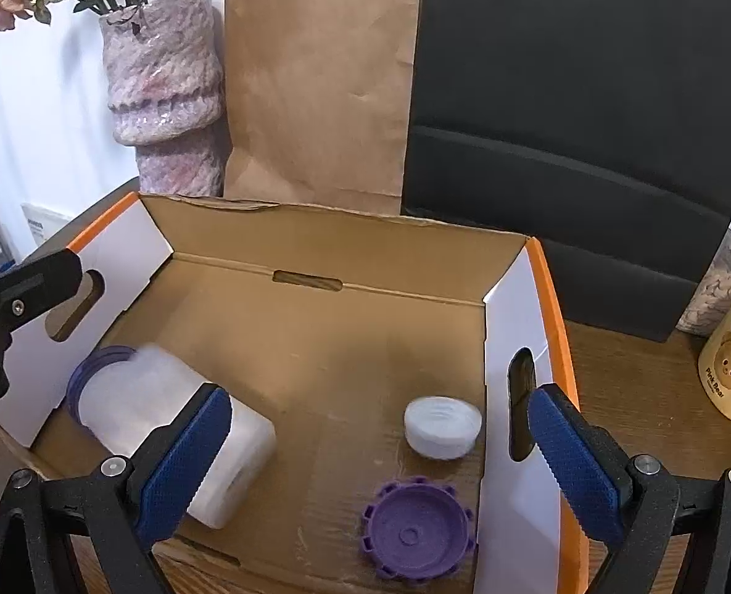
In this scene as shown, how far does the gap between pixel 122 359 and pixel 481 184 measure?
27.5 centimetres

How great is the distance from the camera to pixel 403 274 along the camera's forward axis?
0.900 feet

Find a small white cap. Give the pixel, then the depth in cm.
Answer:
[442, 426], 18.4 cm

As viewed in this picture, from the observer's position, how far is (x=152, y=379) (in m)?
0.176

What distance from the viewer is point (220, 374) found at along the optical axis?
23.1cm

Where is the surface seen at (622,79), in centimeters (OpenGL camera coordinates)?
(15.3, 12.9, -16.0)

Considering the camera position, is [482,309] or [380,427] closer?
[380,427]

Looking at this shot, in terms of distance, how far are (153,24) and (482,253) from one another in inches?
13.45

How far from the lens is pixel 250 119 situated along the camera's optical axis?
0.327m

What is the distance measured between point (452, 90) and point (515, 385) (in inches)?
7.13

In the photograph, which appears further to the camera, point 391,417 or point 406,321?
point 406,321

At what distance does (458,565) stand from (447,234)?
19.8 cm

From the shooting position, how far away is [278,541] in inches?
6.16

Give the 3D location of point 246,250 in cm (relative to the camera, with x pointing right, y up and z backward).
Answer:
(-9.6, 3.7, -29.4)

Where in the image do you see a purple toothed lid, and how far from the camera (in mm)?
(417, 531), 153 mm

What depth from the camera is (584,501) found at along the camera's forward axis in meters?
0.068

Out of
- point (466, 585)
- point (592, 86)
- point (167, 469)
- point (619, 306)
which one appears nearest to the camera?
point (167, 469)

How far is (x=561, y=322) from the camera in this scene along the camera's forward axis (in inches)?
6.83

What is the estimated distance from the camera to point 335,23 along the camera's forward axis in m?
0.239
